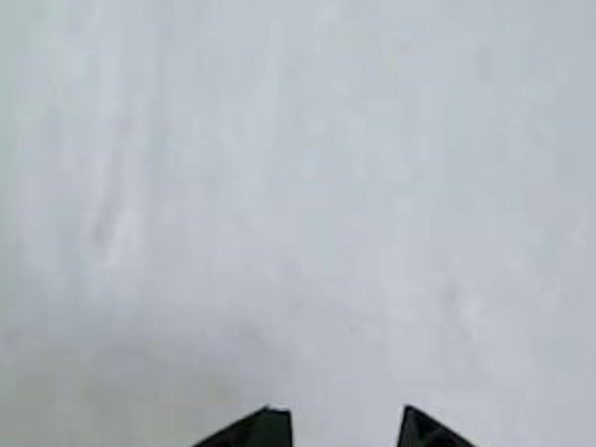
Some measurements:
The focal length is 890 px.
1. How far away does pixel (533,350) sit from the point where this was shot in mm?
178 mm.
2. Give me the depth of pixel (255,370). Measure in mm.
186 mm.
3. Tell me how far it is between pixel (159,442) and pixel (420,388). Measure in mm.
55 mm.
